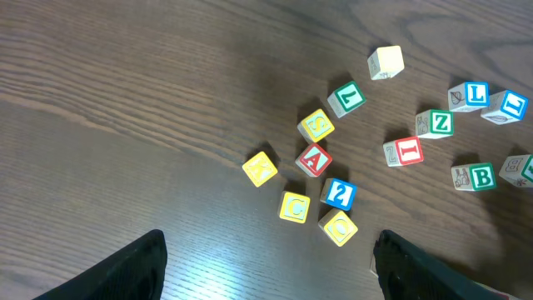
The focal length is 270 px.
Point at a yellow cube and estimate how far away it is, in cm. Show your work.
Position in the image: (260, 169)
Endpoints: (252, 158), (268, 180)
Apparent size = √((268 - 252)² + (180 - 158)²) = 27 px
Physical size ≈ 3.0 cm
Depth = focal length × physical size / apparent size = 270 × 3.0 / 27 = 30.0 cm
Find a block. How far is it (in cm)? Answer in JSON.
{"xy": [386, 59], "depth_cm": 32.7}
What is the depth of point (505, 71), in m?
0.367
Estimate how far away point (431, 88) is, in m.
0.359
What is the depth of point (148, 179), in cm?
32.7
